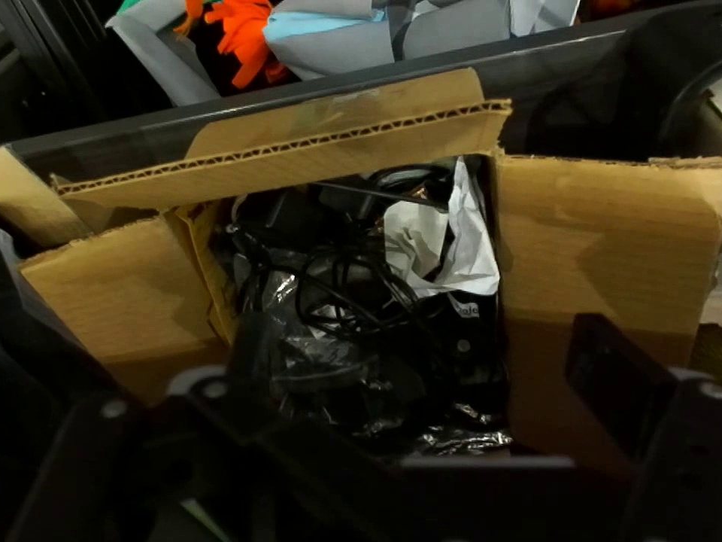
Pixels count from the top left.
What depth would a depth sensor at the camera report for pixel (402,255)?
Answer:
36.1 centimetres
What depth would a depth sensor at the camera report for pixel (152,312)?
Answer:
38.5 centimetres
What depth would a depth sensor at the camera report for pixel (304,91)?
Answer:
40.0 centimetres
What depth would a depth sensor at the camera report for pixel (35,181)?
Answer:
35.3 centimetres
